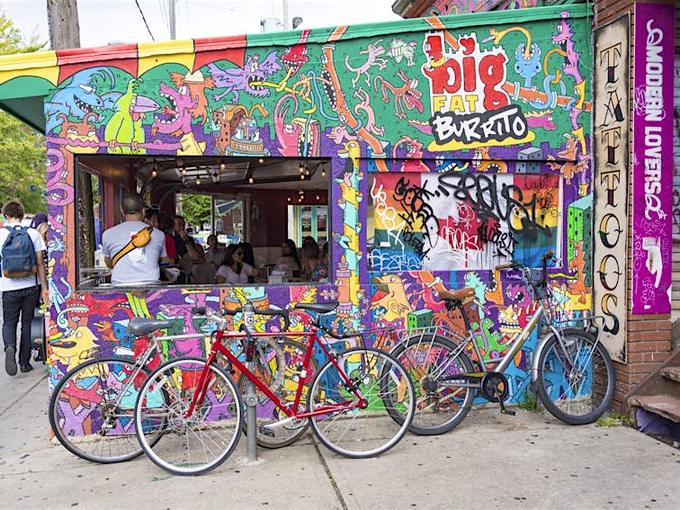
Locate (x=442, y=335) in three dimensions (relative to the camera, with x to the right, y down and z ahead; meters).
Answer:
(0.89, 0.69, 5.44)

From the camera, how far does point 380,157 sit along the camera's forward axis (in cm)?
543

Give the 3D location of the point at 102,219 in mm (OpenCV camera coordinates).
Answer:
(-3082, -454, 8208)

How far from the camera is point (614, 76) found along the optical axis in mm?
5399

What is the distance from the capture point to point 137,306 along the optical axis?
509cm

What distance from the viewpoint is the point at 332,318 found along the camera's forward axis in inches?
213

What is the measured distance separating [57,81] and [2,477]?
297 cm

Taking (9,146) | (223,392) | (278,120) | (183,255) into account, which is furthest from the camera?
(9,146)

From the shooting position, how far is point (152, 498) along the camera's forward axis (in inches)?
156

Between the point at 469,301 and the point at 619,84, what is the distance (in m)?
2.24

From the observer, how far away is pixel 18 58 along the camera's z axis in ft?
16.2

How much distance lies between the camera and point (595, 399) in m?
5.59

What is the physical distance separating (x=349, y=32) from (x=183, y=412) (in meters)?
3.32

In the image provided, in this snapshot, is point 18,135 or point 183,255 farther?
point 18,135

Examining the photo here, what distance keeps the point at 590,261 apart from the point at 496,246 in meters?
0.86

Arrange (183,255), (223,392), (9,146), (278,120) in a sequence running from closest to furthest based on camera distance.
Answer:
(223,392), (278,120), (183,255), (9,146)

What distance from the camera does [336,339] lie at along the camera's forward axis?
4871 millimetres

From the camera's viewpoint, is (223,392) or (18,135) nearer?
(223,392)

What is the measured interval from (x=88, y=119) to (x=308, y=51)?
1858mm

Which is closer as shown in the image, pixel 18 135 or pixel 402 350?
pixel 402 350

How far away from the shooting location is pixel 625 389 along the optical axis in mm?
5297

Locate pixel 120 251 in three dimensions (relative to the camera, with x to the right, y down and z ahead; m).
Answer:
(-1.90, -0.03, 5.49)

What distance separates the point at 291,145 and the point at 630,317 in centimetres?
317
